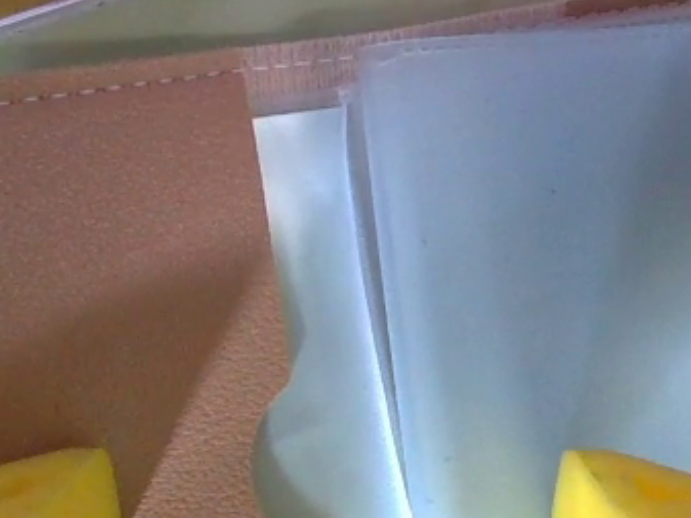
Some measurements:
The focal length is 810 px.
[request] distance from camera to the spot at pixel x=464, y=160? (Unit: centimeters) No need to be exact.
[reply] Looks like 10 centimeters.
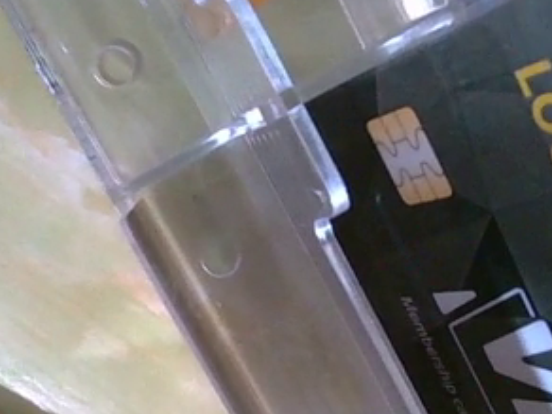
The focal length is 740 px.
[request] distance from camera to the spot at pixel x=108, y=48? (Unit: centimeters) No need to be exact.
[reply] Looks like 13 centimeters.
